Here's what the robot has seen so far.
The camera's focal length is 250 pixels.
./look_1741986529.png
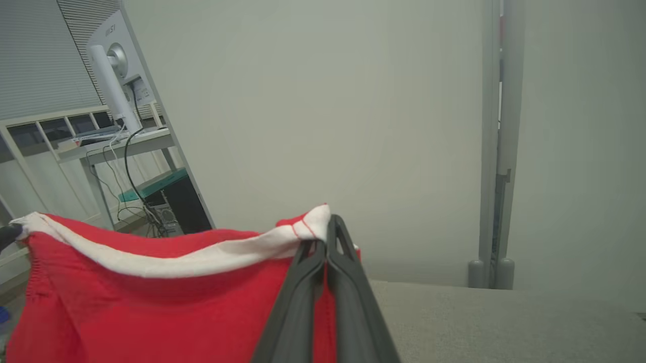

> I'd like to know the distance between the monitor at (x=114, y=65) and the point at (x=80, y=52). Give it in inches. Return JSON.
{"estimate_in": 62.5}
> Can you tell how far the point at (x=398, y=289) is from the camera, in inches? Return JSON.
{"estimate_in": 19.0}
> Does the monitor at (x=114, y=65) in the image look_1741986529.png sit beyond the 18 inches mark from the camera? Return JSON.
{"estimate": true}
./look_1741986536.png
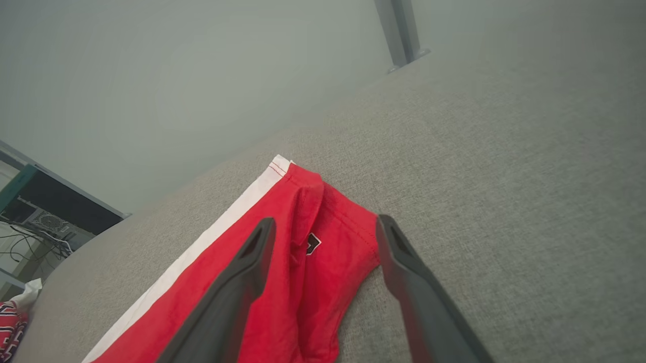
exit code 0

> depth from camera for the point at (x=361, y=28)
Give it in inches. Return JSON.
{"estimate_in": 19.3}
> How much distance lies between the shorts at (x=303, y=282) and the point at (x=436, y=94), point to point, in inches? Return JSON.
{"estimate_in": 8.1}
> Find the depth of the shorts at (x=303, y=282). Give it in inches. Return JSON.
{"estimate_in": 6.5}
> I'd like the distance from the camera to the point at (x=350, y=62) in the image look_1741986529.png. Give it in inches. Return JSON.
{"estimate_in": 22.3}
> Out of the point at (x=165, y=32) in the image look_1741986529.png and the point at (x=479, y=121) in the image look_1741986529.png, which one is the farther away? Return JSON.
{"estimate": "point at (x=165, y=32) in the image look_1741986529.png"}
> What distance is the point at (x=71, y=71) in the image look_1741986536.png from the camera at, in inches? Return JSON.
{"estimate_in": 19.3}
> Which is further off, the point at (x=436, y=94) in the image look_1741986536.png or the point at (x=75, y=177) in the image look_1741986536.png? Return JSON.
{"estimate": "point at (x=75, y=177) in the image look_1741986536.png"}
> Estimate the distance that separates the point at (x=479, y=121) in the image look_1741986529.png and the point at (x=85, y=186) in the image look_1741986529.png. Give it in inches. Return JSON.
{"estimate_in": 109.9}
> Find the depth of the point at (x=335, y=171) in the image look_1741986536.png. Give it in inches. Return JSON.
{"estimate_in": 8.9}
